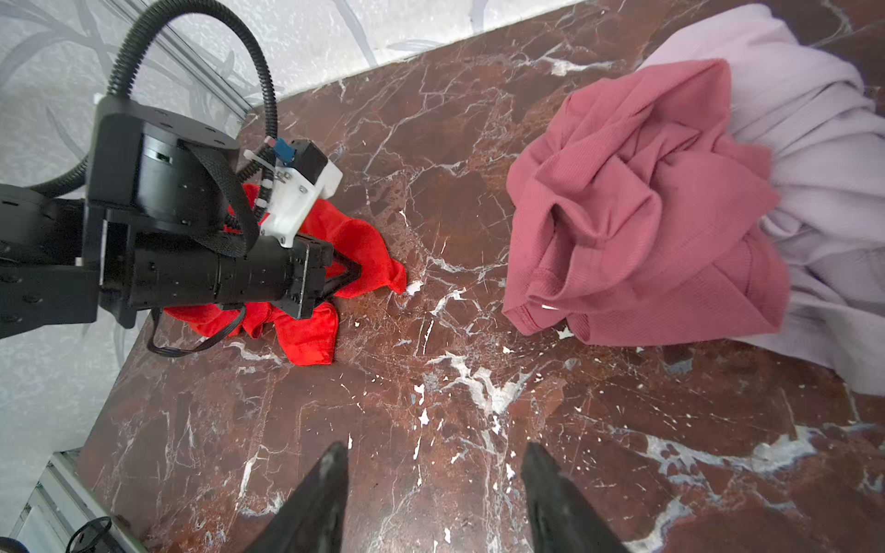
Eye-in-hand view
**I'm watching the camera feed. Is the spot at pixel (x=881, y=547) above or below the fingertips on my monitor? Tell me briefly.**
The spot at pixel (x=881, y=547) appears below the fingertips in the frame.

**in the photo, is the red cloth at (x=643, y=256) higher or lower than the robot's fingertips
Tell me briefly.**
In the photo, the red cloth at (x=643, y=256) appears higher than the robot's fingertips.

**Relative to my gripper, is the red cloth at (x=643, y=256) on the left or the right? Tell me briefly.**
Going by the photo, right.

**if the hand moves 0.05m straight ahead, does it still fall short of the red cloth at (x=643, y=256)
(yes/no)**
yes

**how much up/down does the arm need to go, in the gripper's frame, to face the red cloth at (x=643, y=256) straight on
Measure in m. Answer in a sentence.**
Move 0.018m up.

